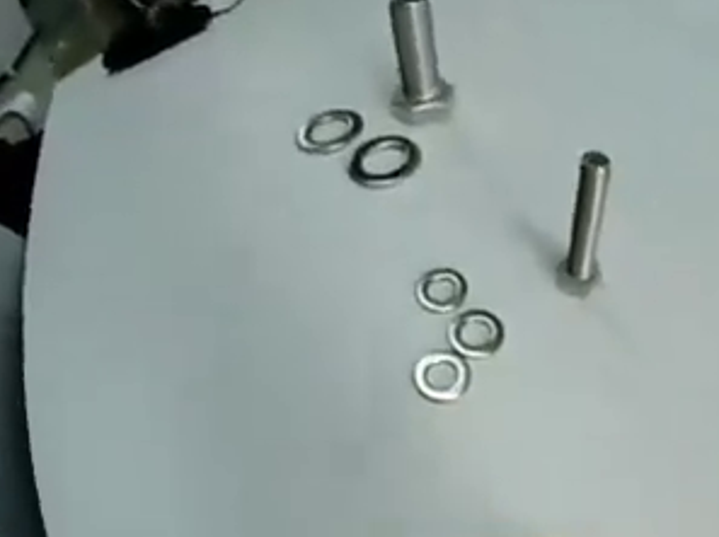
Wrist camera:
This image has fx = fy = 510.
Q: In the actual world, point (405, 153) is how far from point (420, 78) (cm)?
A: 3.9 cm
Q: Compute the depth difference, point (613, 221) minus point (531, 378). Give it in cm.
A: 3.1 cm
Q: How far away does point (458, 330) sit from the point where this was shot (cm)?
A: 18.0 cm
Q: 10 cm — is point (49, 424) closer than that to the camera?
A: no
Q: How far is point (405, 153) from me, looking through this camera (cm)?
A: 24.4 cm
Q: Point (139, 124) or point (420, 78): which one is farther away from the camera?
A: point (139, 124)
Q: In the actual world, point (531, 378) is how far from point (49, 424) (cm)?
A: 21.5 cm
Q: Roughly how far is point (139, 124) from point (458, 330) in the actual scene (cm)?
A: 28.7 cm
